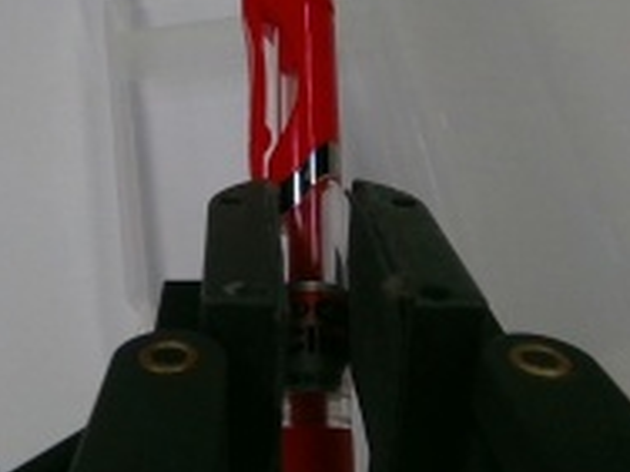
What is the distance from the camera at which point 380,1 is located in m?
0.219

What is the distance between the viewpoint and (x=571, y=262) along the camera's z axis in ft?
0.585

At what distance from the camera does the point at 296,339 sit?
91mm

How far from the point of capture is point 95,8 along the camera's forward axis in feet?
0.706

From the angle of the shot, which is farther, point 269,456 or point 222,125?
point 222,125

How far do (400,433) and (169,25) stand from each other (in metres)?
0.170

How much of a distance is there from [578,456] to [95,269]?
0.473 feet

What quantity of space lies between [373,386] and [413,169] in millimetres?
122

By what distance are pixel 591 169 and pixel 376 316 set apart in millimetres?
116

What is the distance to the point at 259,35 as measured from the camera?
0.119 m

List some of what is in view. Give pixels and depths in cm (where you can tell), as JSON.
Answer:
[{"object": "clear plastic case", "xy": [534, 122]}, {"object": "red pen", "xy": [296, 88], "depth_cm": 10.7}]

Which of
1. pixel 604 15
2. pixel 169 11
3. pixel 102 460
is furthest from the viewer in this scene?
pixel 169 11

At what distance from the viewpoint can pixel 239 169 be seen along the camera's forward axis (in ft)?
0.641

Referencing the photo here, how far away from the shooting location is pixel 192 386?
0.212ft

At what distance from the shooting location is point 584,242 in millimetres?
176

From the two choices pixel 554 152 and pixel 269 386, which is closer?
pixel 269 386

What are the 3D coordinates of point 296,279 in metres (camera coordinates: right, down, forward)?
(-0.003, 0.005, 0.095)

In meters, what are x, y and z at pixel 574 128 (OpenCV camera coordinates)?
(0.063, -0.026, 0.183)
